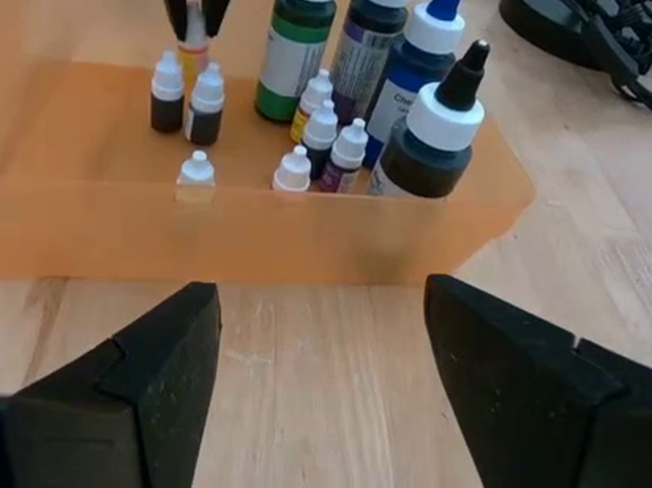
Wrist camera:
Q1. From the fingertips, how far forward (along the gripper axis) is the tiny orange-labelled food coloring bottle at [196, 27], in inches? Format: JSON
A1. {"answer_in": 7.9}

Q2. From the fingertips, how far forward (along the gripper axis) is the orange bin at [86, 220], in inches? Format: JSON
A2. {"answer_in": 3.2}

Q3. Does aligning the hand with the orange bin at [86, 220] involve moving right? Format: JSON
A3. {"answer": false}

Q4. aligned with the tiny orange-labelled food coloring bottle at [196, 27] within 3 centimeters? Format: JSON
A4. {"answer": false}

